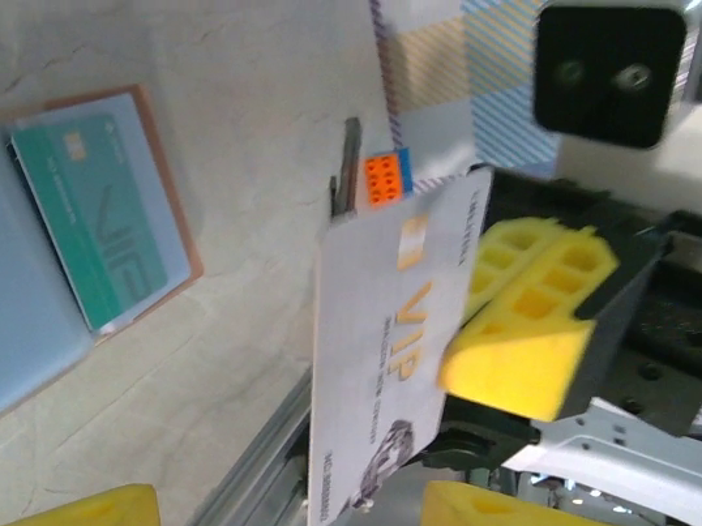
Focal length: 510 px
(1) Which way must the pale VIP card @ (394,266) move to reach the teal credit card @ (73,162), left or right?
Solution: Left.
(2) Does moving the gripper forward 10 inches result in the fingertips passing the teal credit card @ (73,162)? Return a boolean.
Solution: True
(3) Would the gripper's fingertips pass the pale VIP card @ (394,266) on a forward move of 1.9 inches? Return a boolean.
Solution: True
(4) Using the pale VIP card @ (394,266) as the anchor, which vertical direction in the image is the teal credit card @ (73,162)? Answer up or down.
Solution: Up.
